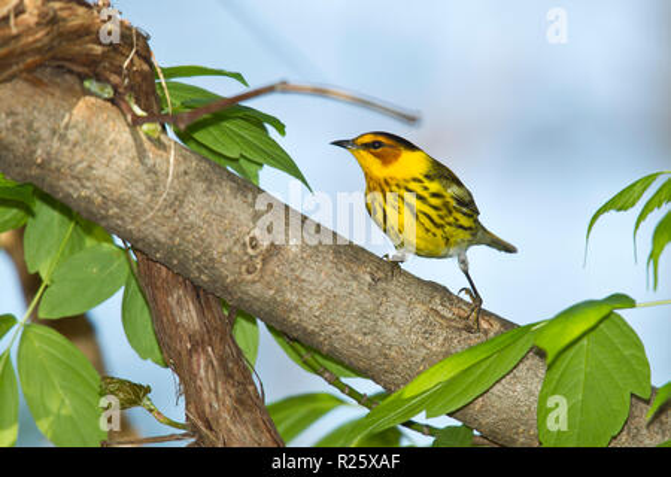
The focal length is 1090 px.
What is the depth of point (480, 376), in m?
0.569
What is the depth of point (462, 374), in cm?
57.4
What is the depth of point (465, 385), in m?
0.569
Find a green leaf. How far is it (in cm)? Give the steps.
Location: (454, 385)
Endpoints: (351, 437), (533, 337)
Span in pixels = √((533 - 351)² + (437 - 337)²) = 208 px
Physical span ≈ 10.9 cm
Depth = focal length · physical span / span in pixels = 1090 · 10.9 / 208 = 57.1 cm
